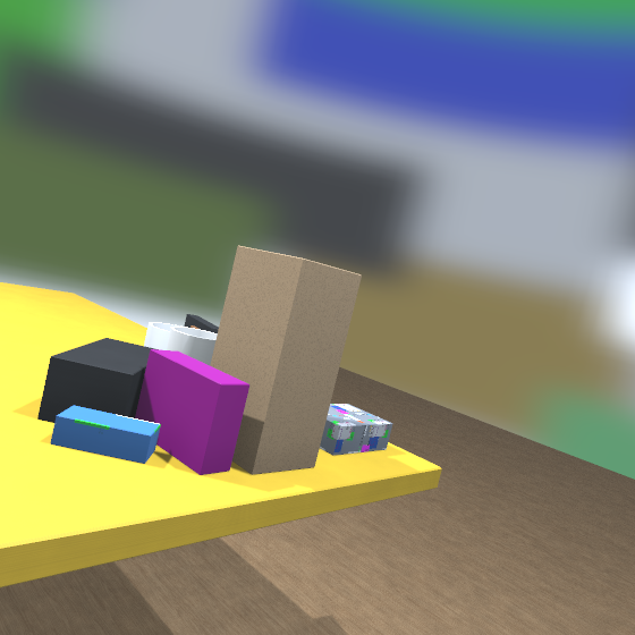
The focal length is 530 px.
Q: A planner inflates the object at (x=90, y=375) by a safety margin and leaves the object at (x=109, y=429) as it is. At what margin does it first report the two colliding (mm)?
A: 16
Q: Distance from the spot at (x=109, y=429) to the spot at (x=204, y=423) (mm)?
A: 85
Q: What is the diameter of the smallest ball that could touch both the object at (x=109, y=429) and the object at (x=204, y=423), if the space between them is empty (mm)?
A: 10
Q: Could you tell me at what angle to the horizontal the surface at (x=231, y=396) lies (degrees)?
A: 90
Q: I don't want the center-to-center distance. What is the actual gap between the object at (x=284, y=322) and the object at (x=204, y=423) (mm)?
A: 18
